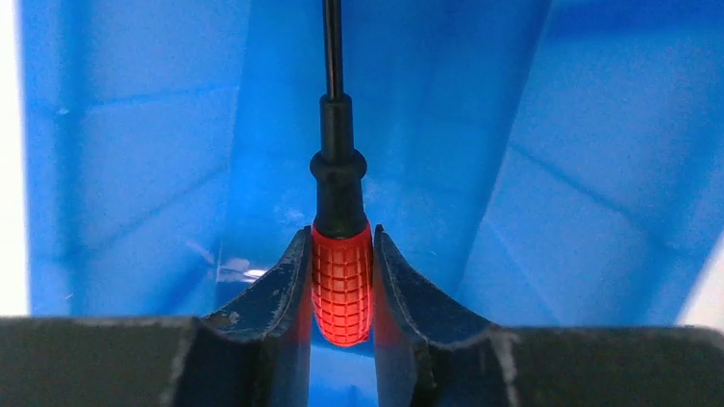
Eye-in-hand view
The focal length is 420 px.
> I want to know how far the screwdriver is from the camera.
5.0 inches
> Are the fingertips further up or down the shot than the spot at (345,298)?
up
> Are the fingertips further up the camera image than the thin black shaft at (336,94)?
no
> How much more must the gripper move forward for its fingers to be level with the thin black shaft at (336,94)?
0.5 inches
